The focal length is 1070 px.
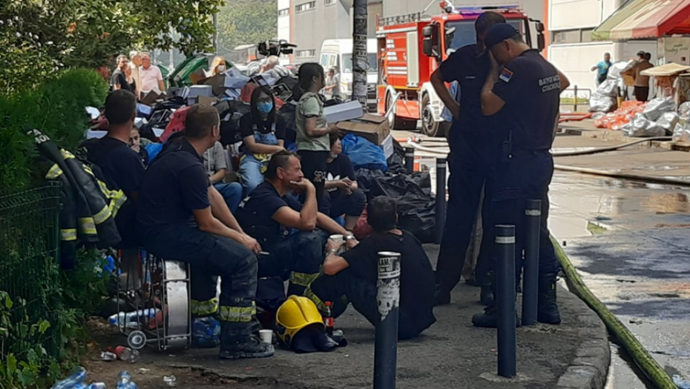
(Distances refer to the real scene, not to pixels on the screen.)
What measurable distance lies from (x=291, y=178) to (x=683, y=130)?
1697 centimetres

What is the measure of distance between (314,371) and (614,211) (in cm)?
882

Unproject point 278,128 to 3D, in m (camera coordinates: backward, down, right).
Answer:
(-10.05, -0.62, -0.62)

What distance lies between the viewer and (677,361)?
23.5ft

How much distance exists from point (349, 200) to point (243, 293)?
3.88m

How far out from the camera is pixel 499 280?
6.31 m

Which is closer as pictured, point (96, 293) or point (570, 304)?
point (96, 293)

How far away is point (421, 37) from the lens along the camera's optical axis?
90.4 feet

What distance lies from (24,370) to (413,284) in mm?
2699

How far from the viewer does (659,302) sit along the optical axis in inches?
348

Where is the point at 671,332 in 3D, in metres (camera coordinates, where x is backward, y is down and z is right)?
(-7.91, 1.02, 2.42)

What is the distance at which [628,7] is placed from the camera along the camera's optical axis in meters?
29.6

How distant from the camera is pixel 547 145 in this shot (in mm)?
7508

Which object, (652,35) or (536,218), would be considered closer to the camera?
(536,218)

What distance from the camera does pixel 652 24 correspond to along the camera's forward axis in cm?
2480

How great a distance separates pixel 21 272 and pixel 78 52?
4.01m

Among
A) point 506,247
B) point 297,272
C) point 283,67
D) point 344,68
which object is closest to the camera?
point 506,247

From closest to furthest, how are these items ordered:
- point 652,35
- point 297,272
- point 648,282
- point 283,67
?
point 297,272 < point 648,282 < point 283,67 < point 652,35

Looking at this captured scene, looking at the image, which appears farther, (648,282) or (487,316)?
(648,282)

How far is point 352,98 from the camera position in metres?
14.9

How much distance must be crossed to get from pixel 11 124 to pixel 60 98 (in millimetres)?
808

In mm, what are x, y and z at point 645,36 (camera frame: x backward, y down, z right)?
(-25203, -3730, 7083)

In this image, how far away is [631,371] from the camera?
23.1 ft
